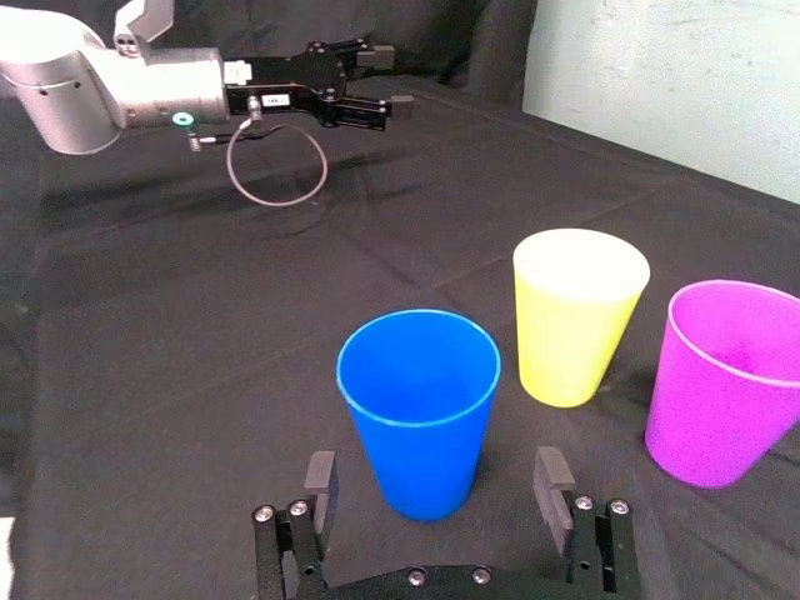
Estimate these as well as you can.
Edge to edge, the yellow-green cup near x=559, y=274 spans 2 inches.
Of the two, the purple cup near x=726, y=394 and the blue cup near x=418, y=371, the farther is the blue cup.
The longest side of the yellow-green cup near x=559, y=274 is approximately 4 inches.
